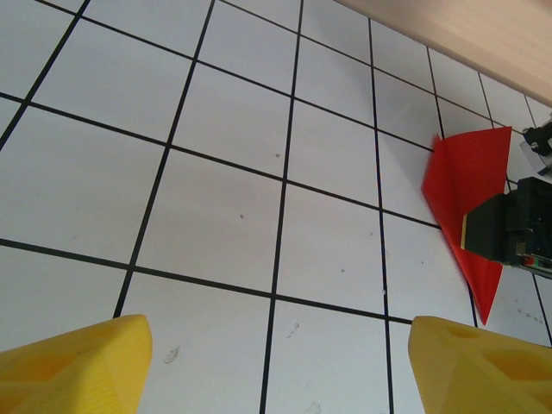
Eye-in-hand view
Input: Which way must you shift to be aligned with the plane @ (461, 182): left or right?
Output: From what I can see, right.
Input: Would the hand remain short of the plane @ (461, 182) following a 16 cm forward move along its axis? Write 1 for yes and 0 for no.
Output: 1
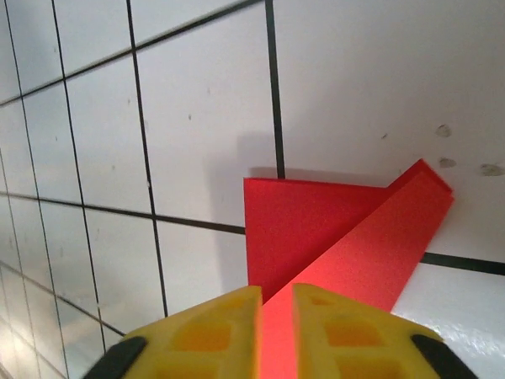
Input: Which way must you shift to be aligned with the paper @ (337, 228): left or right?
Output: From what I can see, right.
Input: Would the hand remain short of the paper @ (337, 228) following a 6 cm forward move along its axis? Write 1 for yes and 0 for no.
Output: 0
